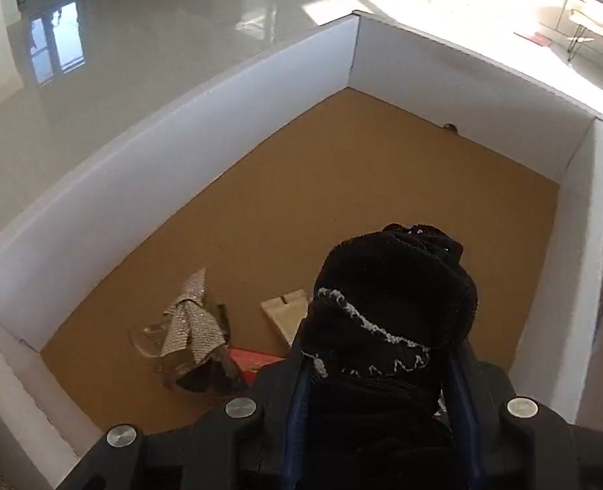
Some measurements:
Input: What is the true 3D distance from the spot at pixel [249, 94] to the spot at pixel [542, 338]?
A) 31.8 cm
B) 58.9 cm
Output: A)
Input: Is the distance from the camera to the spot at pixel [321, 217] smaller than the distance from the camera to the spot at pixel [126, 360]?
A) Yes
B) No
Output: B)
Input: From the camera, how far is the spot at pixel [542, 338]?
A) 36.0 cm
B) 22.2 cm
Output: B)
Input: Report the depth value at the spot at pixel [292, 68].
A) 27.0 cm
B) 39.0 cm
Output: B)
